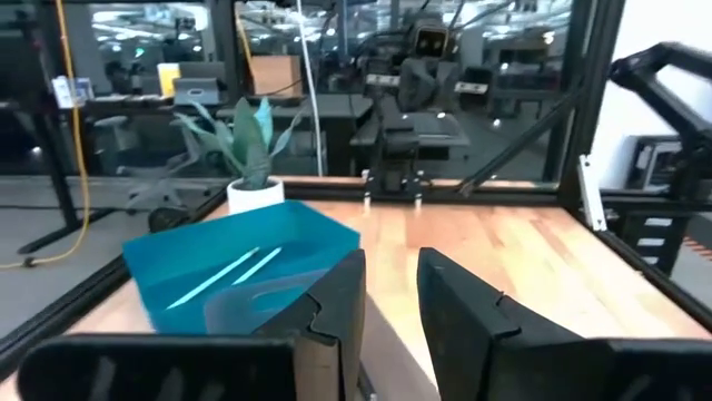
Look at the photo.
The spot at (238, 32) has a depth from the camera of 1.13 meters.
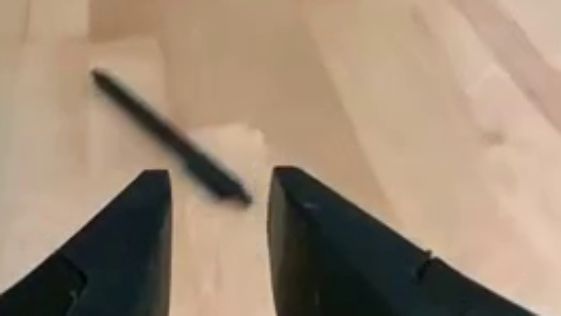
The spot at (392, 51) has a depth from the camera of 0.42 meters.
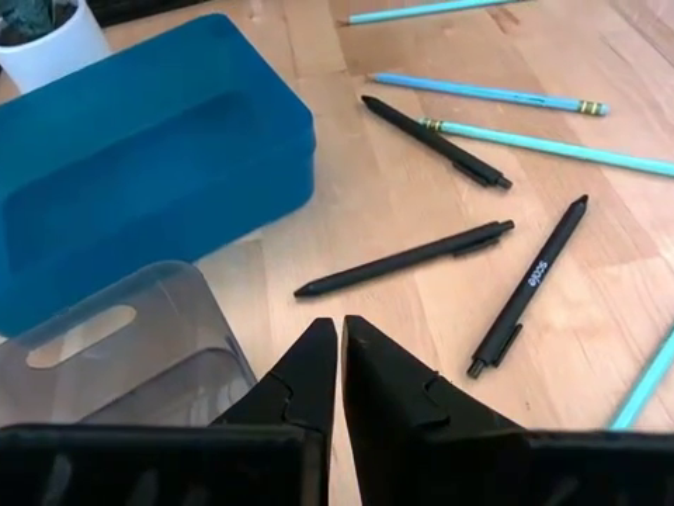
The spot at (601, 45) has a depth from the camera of 0.39 meters.
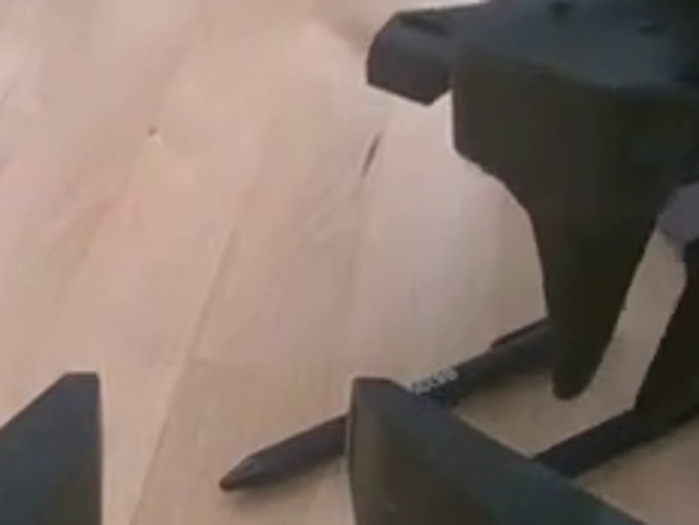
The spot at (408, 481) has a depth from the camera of 0.10 meters.
